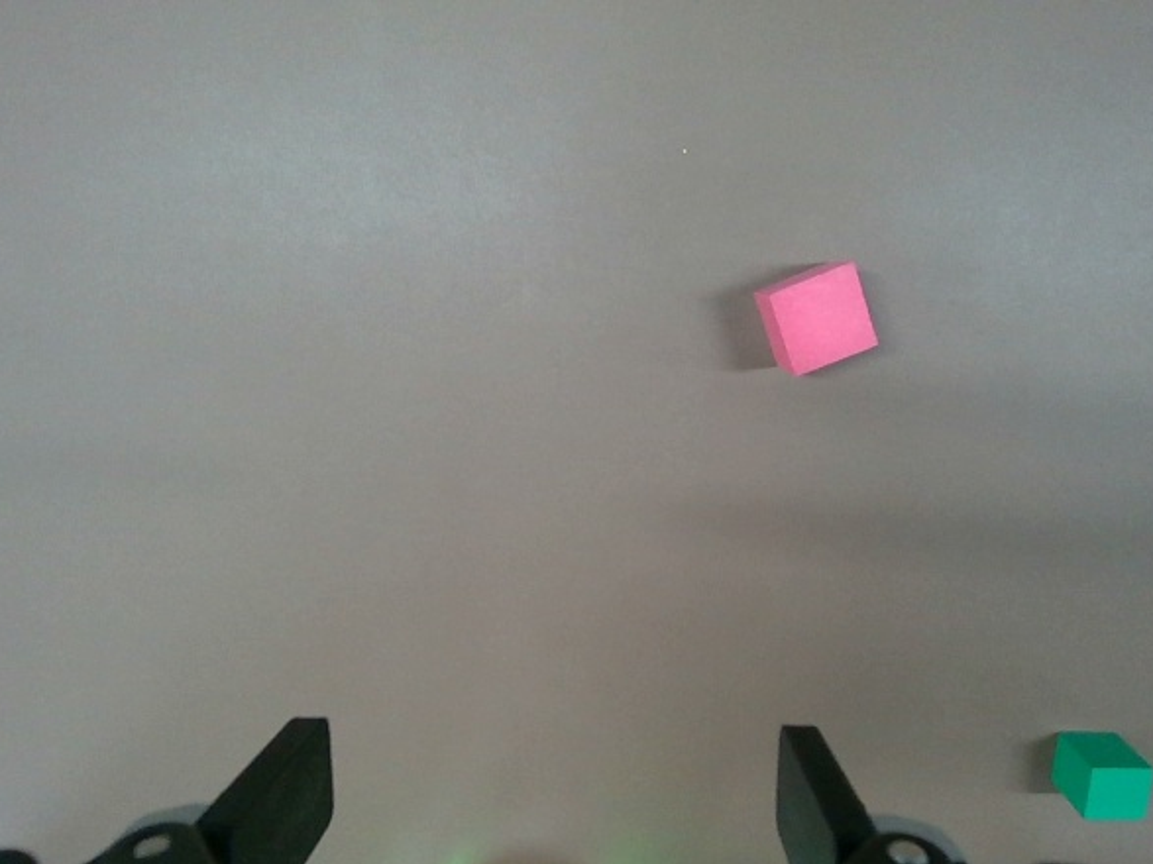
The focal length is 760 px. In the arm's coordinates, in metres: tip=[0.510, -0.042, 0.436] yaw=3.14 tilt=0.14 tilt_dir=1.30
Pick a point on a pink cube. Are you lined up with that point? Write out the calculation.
Pink cube: pixel (818, 319)
Spot straight below the gripper: (611, 432)
Error right in the image ≈ 0.143 m
Error up in the image ≈ 0.085 m
Image right, in the arm's axes = (cos(yaw), sin(yaw)) = (cos(3.14), sin(3.14)) = (-1.000, 0.002)
Image up, in the arm's axes = (-sin(yaw), cos(yaw)) = (-0.002, -1.000)
Move = error right * image right + error up * image up = 0.143 * (-1.000, 0.002) + 0.085 * (-0.002, -1.000) = (-0.143, -0.085) m
Goal = tip + move = (0.510, -0.042) + (-0.143, -0.085) = (0.367, -0.127) m
Distance to move = sqrt((-0.143)^2 + (-0.085)^2) = 0.166 m
Lined up (within 0.02 m)? 0.166 >= 0.02, so no
